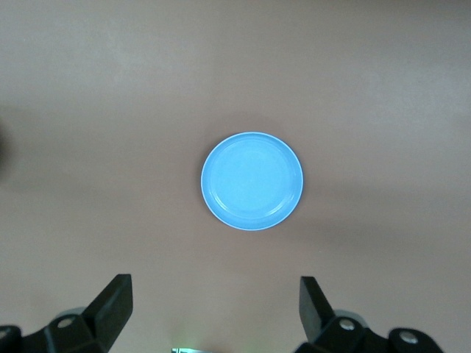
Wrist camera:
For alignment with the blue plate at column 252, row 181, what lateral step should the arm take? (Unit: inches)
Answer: right: 1.7 in
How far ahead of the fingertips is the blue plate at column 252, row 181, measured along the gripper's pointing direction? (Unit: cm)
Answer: 40.6 cm
